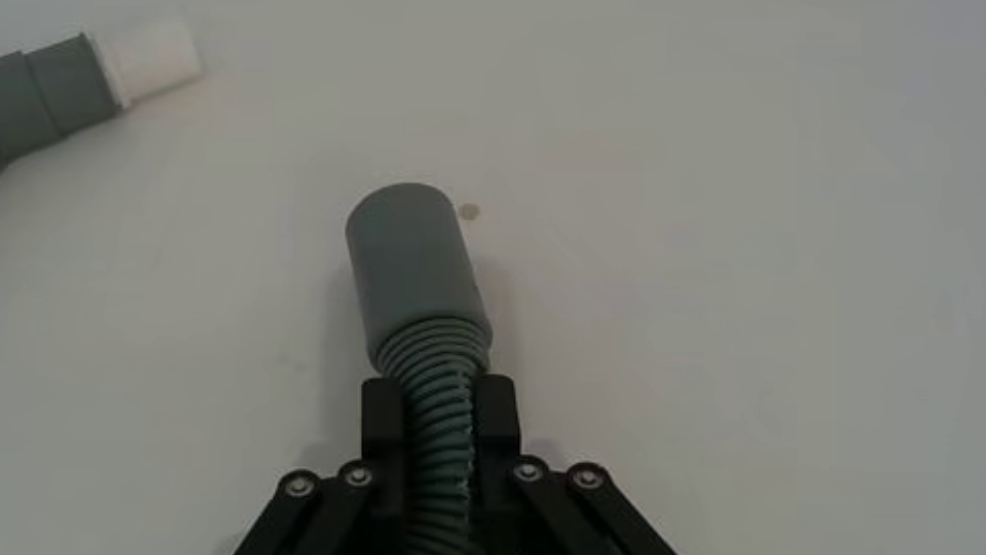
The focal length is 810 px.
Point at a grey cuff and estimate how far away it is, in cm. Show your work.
Pixel: (415, 272)
Endpoints: (356, 287), (469, 258)
Apparent size = sqrt((469 - 356)**2 + (287 - 258)**2) = 117 px
Physical size ~ 2.6 cm
Distance from the camera = focal length * physical size / apparent size = 810 * 2.6 / 117 = 18.0 cm
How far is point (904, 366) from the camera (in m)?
0.172
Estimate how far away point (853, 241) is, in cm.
19.0
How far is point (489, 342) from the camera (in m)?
0.175
